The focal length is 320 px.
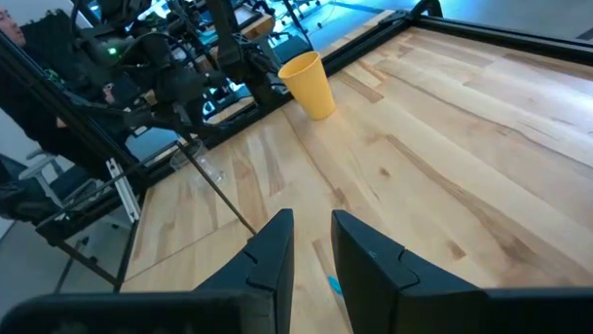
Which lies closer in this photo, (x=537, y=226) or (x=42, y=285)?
(x=537, y=226)

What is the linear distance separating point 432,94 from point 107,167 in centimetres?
67.6

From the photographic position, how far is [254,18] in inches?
67.76

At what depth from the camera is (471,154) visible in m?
0.39

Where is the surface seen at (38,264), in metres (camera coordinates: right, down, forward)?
(-2.175, 0.821, 2.601)

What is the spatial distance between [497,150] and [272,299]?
0.40 m

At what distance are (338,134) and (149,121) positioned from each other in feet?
1.03

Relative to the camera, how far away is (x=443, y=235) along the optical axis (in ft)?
1.07

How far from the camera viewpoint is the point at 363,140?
0.50 metres

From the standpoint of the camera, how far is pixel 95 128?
0.66 m

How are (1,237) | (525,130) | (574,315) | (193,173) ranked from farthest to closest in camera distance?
(1,237)
(193,173)
(525,130)
(574,315)

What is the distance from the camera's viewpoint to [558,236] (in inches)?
10.88

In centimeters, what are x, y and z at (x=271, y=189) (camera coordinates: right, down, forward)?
(-4.2, 3.7, 52.2)

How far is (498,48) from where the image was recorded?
0.52 metres

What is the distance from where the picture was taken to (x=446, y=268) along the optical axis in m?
0.30

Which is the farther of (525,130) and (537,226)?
(525,130)

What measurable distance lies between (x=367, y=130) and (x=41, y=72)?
0.62 m
